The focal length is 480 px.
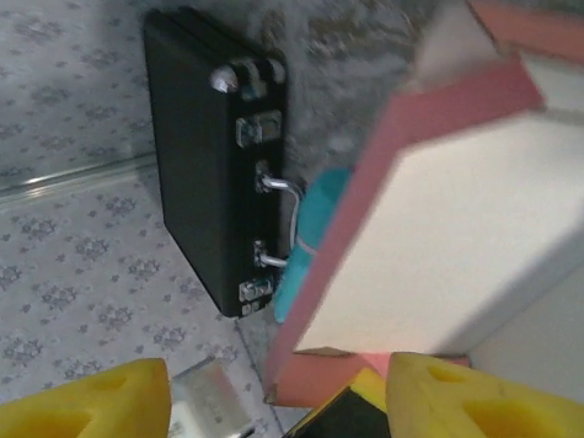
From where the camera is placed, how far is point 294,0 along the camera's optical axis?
0.365 metres

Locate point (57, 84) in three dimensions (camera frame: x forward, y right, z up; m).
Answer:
(0.582, -0.296, 0.169)

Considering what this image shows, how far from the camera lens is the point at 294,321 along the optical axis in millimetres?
250

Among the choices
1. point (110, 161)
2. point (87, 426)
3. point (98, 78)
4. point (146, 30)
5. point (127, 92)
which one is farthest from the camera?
point (110, 161)

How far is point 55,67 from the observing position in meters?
0.553

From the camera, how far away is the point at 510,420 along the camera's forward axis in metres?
0.075

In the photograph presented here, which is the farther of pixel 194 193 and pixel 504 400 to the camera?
pixel 194 193

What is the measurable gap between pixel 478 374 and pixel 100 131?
728 mm

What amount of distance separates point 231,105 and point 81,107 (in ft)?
1.182

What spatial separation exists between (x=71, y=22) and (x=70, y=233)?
0.357 meters

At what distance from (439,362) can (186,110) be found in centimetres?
40.6

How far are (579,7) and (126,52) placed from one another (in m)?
0.520

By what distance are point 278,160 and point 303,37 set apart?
118 millimetres

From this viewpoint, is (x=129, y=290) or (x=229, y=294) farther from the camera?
(x=129, y=290)

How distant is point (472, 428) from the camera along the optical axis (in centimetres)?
6.6

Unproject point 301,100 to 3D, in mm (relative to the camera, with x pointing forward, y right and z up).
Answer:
(399, 8, 100)

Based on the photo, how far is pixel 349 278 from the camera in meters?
0.194

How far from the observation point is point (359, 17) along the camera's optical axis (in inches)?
12.22

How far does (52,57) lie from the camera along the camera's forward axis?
21.12 inches

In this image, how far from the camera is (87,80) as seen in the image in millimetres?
600

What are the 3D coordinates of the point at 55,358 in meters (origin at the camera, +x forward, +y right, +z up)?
(0.674, -0.336, -0.198)

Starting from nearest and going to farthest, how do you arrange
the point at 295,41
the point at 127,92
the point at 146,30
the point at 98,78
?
the point at 295,41 < the point at 146,30 < the point at 98,78 < the point at 127,92

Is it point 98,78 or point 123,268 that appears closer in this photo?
point 98,78
